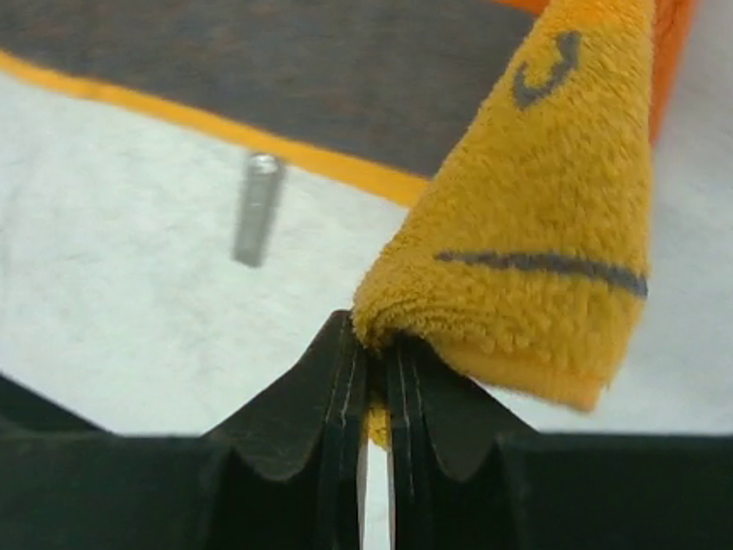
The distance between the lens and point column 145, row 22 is 8.7 inches.
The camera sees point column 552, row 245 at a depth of 4.3 inches.
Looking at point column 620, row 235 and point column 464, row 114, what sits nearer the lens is point column 620, row 235.
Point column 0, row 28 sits 9.2 inches from the camera.
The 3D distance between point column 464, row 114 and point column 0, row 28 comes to 6.6 inches.
